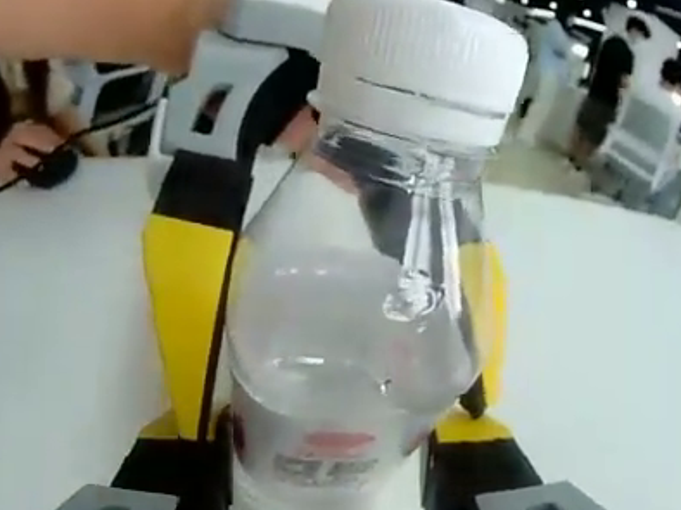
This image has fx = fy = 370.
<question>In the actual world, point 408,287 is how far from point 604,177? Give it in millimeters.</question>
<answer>~2915 mm</answer>
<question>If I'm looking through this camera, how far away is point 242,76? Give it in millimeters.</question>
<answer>~106 mm</answer>
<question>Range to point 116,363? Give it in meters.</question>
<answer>~0.172 m</answer>
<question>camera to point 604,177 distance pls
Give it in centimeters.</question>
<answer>~216.1 cm</answer>
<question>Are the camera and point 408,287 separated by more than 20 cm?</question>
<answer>No</answer>
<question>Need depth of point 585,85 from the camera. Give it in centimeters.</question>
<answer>~253.3 cm</answer>
